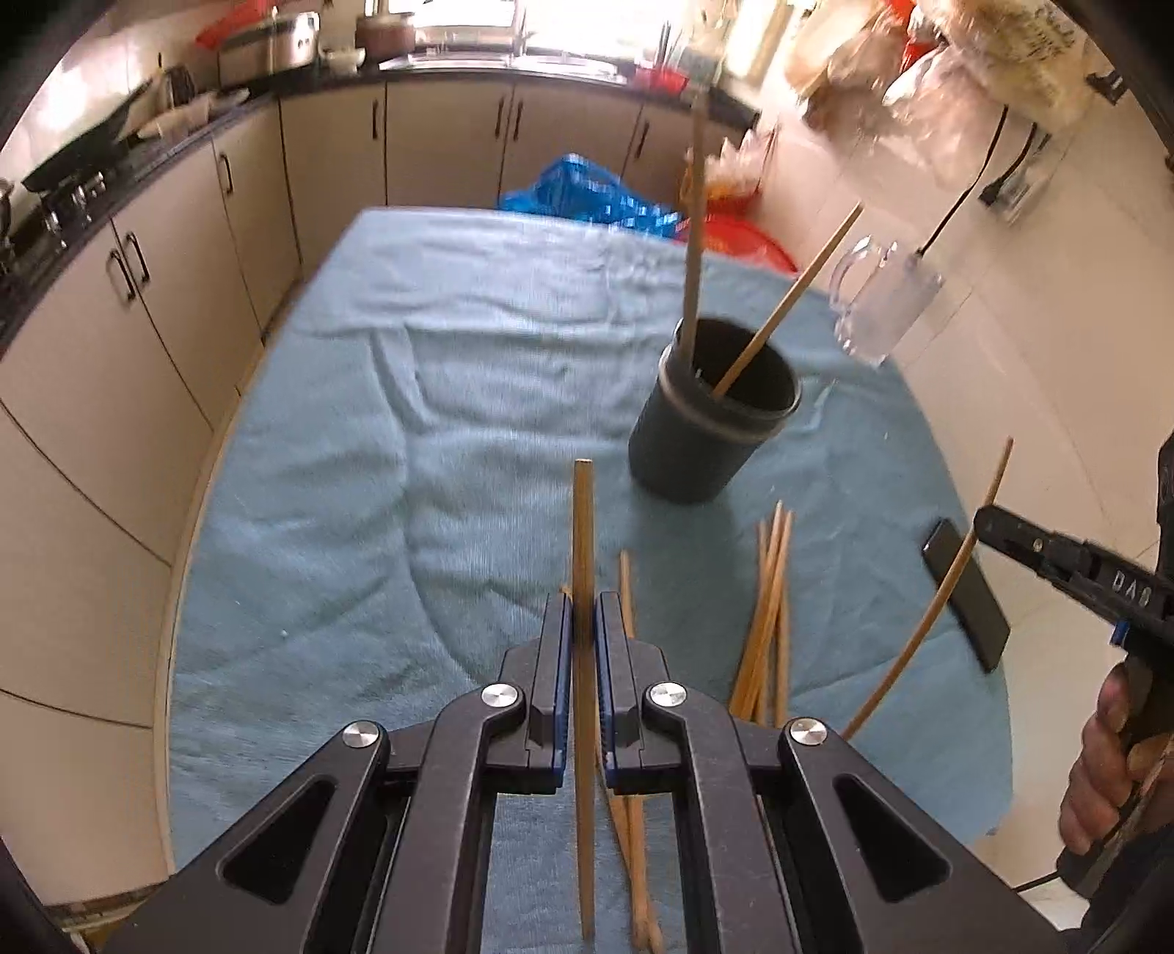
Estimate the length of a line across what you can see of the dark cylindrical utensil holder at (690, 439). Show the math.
True size ≈ 6.9 cm
Edge pixels: (656, 379), (754, 450)
Size in the image = √((754 - 656)² + (450 - 379)²) = 121 px
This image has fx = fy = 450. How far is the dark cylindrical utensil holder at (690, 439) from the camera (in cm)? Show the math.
Depth = focal length · true size / size in the image = 450 · 6.9 / 121 = 25.7 cm
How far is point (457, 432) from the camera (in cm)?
29.3
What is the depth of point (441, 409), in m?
0.299
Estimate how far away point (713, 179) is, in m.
0.951
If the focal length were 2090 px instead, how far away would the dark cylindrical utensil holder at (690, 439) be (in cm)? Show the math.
Depth = focal length · true size / size in the image = 2090 · 6.9 / 121 = 119.2 cm
